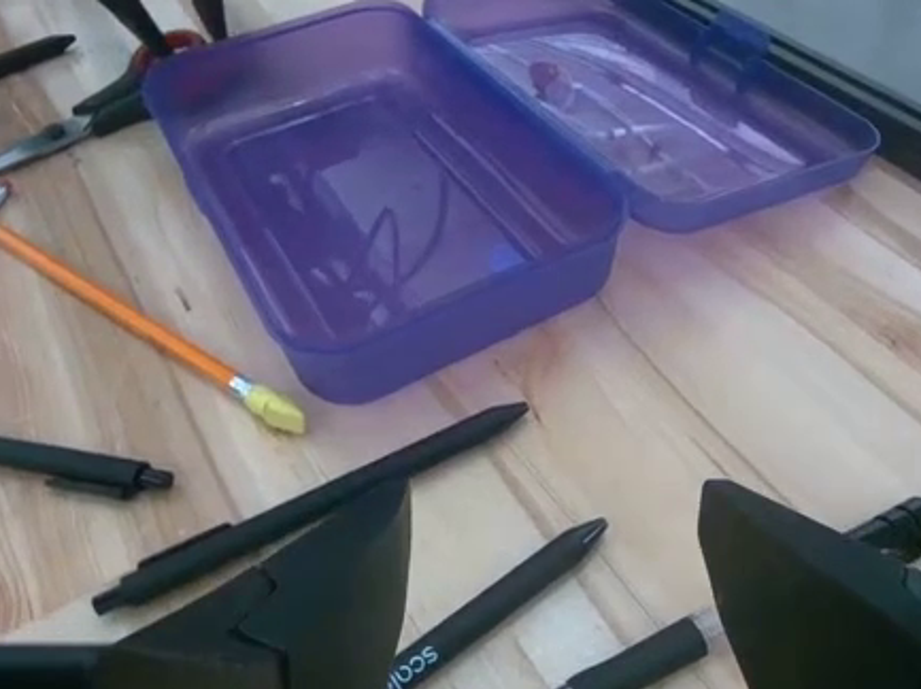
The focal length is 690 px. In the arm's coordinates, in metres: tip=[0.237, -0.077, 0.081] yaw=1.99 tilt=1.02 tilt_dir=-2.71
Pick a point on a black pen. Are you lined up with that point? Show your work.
Black pen: at (520, 585)
Spot straight below the gripper: (540, 680)
Offset right in the picture ≈ -0.005 m
Offset up in the picture ≈ 0.025 m
Picture right, in the arm's axes = (cos(yaw), sin(yaw)) = (cos(1.99), sin(1.99)) = (-0.407, 0.913)
Picture up, in the arm's axes = (-sin(yaw), cos(yaw)) = (-0.913, -0.407)
Move = offset right × picture right + offset up × picture up = -0.005 × (-0.407, 0.913) + 0.025 × (-0.913, -0.407) = (-0.021, -0.015) m
Target = tip + move = (0.237, -0.077) + (-0.021, -0.015) = (0.216, -0.092) m
Length of the move = √((-0.021)² + (-0.015)²) = 0.026 m
Lined up (within 0.02 m)? 0.026 ≥ 0.02, so no
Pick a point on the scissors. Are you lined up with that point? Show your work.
Scissors: at (113, 109)
Spot straight below the gripper: (540, 680)
Offset right in the picture ≈ -0.211 m
Offset up in the picture ≈ 0.279 m
Picture right, in the arm's axes = (cos(yaw), sin(yaw)) = (cos(1.99), sin(1.99)) = (-0.407, 0.913)
Picture up, in the arm's axes = (-sin(yaw), cos(yaw)) = (-0.913, -0.407)
Move = offset right × picture right + offset up × picture up = -0.211 × (-0.407, 0.913) + 0.279 × (-0.913, -0.407) = (-0.169, -0.306) m
Target = tip + move = (0.237, -0.077) + (-0.169, -0.306) = (0.068, -0.383) m
Length of the move = √((-0.169)² + (-0.306)²) = 0.350 m
Lined up (within 0.02 m)? 0.350 ≥ 0.02, so no
